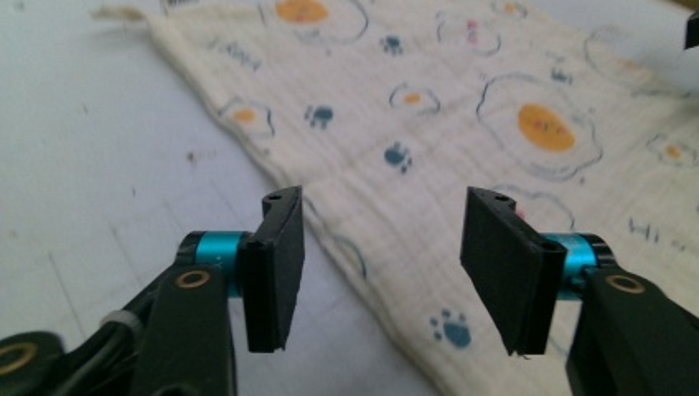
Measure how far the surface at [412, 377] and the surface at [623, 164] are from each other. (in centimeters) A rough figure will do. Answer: 18 centimeters
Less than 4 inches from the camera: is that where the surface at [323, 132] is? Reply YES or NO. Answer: NO
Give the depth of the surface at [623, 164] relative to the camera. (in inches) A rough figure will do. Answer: 8 inches
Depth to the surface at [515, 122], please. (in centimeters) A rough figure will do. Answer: 21 centimeters
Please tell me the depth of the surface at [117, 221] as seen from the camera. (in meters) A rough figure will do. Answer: 0.13 meters
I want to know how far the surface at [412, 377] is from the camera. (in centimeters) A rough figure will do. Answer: 11 centimeters
